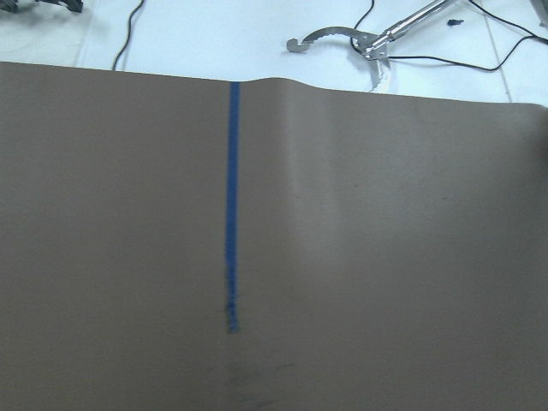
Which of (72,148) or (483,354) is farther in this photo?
(72,148)

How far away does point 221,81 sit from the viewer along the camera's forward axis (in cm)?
42.2

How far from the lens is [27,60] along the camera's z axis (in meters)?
0.53

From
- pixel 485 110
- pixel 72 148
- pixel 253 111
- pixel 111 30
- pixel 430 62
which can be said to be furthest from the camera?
pixel 430 62

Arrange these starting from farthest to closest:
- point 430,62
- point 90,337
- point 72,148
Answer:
point 430,62 > point 72,148 > point 90,337

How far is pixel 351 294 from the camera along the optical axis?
34.7 cm

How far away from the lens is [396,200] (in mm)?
388

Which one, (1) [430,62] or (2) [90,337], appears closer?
(2) [90,337]

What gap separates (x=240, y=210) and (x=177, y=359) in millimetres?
136

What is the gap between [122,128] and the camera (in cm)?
38.7

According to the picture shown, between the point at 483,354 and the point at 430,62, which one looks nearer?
the point at 483,354

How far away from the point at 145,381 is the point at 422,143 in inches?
13.52

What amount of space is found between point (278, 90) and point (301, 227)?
0.16m

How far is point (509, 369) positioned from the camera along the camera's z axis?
0.34 meters

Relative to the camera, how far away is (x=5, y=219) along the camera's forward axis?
0.34 meters

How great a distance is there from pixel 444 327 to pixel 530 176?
7.73 inches

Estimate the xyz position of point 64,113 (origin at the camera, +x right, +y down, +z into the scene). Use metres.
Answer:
(-0.204, -0.092, 0.387)

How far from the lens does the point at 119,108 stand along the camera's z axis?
0.40 meters

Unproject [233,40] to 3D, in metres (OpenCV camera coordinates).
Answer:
(-0.060, -0.245, 0.584)

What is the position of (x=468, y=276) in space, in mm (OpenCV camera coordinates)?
(178, 63, 365)

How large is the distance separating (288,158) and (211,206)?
0.09 meters

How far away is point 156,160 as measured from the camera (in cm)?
37.7

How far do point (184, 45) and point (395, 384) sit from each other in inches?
19.80
